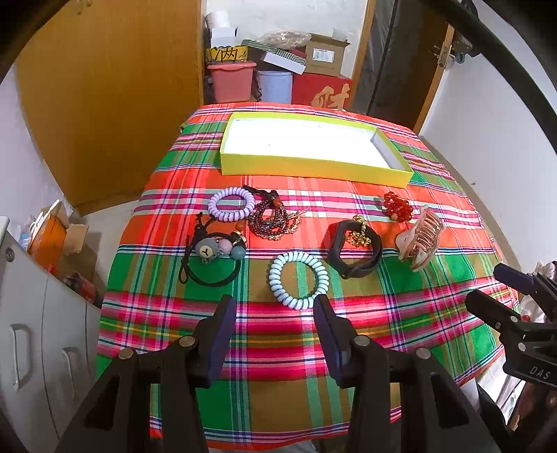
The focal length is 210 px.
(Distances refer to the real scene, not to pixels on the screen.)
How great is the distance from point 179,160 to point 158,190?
0.067m

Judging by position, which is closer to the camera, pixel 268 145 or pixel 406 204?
pixel 406 204

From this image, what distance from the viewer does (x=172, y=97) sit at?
0.560 metres

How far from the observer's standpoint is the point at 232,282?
0.597 ft

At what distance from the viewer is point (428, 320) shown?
0.169 meters

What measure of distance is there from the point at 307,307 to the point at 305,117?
0.324m

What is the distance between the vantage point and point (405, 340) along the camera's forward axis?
15.8 cm

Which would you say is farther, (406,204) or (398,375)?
(406,204)

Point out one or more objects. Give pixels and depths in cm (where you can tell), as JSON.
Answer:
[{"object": "lilac coil tie", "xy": [232, 203]}, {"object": "gold chain", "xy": [360, 235]}, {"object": "shallow yellow box", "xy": [313, 169], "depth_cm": 25.9}, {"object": "pale blue coil hair tie", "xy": [298, 279]}, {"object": "black band", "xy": [353, 253]}, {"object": "red bead bracelet", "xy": [397, 206]}]

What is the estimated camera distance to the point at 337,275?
7.60 inches

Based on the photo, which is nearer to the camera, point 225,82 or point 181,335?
point 181,335

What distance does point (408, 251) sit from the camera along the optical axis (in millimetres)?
185

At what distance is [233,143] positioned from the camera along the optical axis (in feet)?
0.994

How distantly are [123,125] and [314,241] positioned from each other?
0.834 m

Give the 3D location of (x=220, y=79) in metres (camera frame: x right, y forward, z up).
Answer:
(-0.248, 0.721, 0.728)

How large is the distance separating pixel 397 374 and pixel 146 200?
28.7cm

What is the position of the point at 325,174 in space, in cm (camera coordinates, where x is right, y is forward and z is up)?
(6.5, 26.7, 9.0)

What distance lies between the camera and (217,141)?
316mm
